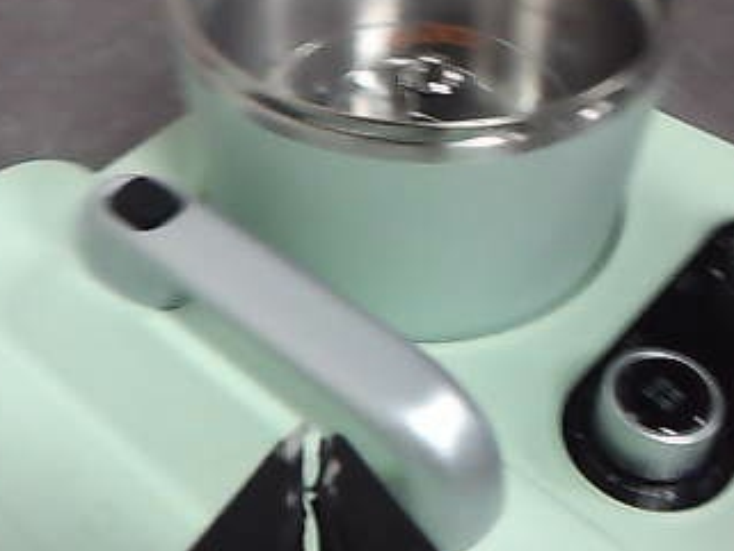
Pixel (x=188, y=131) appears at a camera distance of 40.6 centimetres.
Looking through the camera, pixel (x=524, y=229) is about 31.2 centimetres away.
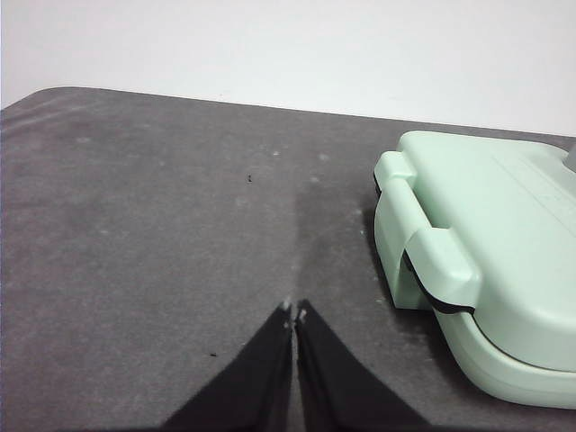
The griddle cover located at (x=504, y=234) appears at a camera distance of 24.3 centimetres.
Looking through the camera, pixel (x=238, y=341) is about 26.5 centimetres away.
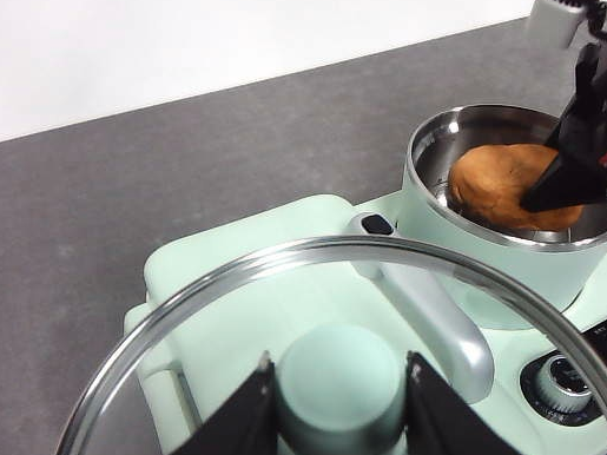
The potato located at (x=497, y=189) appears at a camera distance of 36.4 centimetres.
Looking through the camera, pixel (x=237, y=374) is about 31.7 centimetres away.
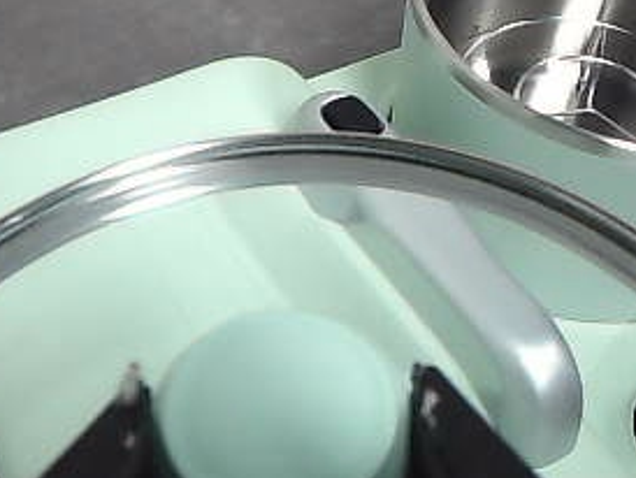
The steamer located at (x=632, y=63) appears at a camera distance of 44.3 centimetres.
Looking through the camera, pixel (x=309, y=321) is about 12.6 centimetres away.
